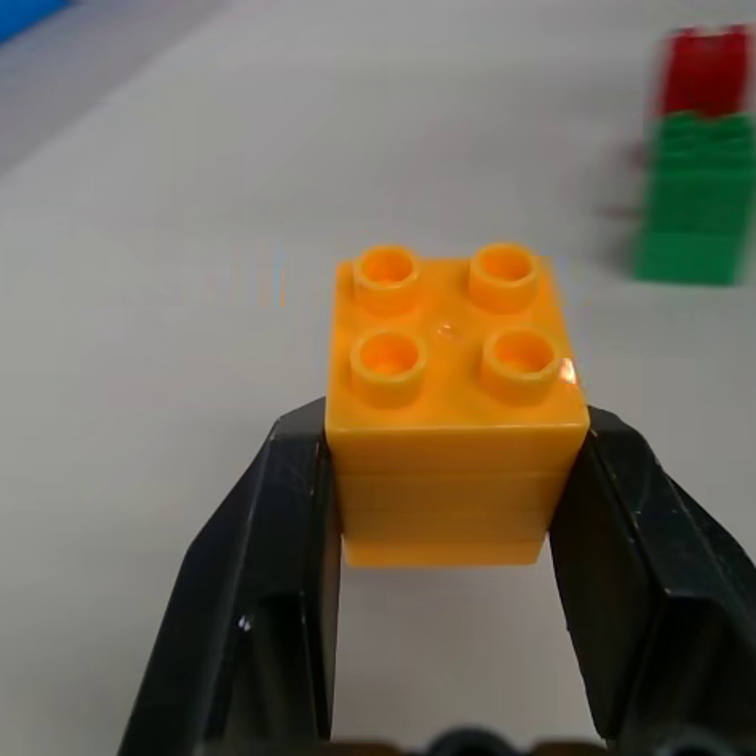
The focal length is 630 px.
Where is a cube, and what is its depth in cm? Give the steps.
Position in the image: (451, 401)
Edge pixels: (328, 407), (585, 403)
Apparent size = √((585 - 328)² + (407 - 403)²) = 257 px
Real size ≈ 3.2 cm
Depth = focal length × real size / apparent size = 630 × 3.2 / 257 = 7.8 cm
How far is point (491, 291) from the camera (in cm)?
8.5
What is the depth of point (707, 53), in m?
0.219
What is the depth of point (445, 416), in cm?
7.6
